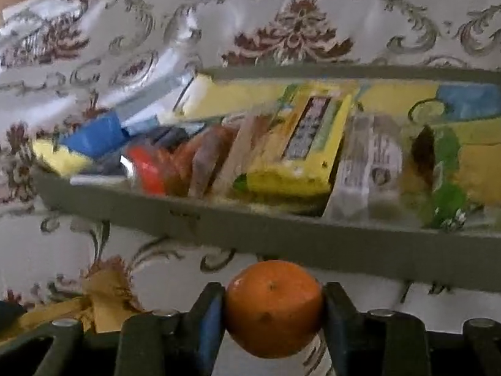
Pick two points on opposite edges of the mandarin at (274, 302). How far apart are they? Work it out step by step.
True size ≈ 3.0 cm
Edges: (274, 259), (274, 359)
Apparent size = 359 − 259 = 100 px
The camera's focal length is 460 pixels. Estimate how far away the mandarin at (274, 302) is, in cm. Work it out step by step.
Depth = focal length × true size / apparent size = 460 × 3.0 / 100 = 13.8 cm
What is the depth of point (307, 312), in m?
0.127
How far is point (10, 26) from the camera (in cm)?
64.4
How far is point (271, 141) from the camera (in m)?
0.285
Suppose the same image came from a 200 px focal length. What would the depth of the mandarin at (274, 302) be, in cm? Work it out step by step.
Depth = focal length × true size / apparent size = 200 × 3.0 / 100 = 6.0 cm
